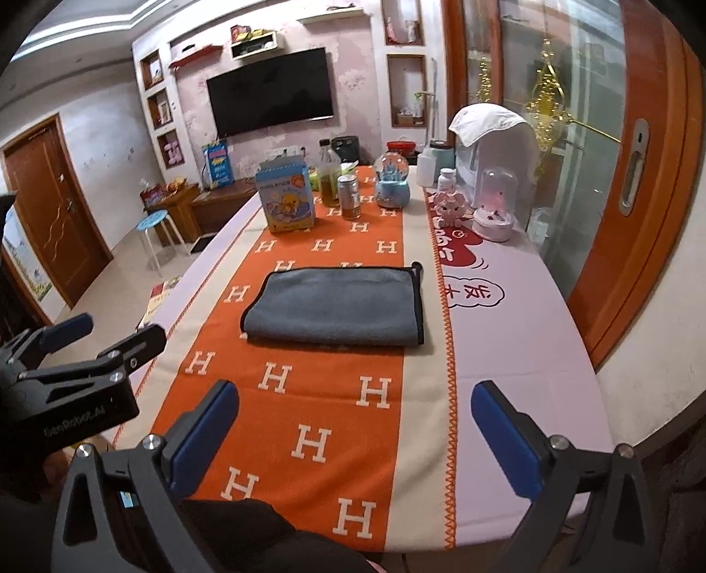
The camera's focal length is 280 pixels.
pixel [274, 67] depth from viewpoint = 1703 millimeters
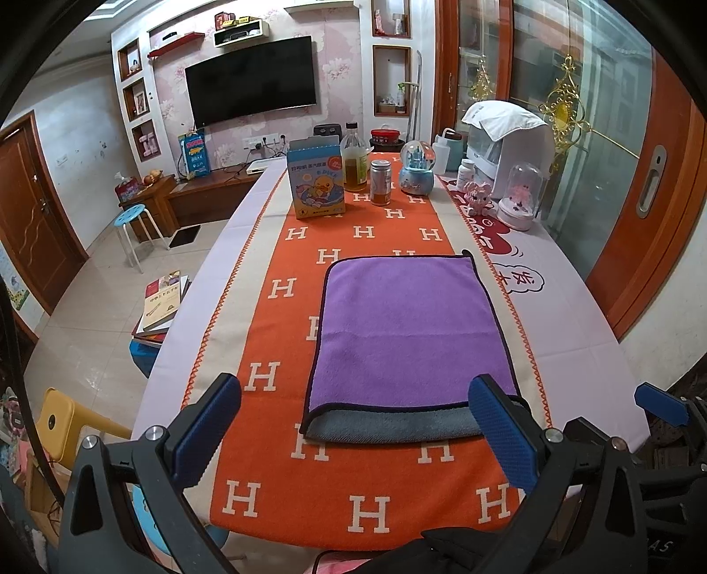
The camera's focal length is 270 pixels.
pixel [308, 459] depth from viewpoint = 279 millimeters
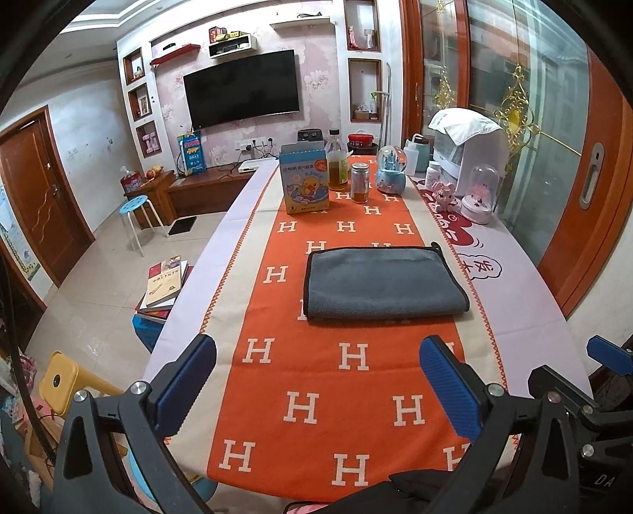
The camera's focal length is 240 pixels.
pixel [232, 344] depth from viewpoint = 378 millimeters
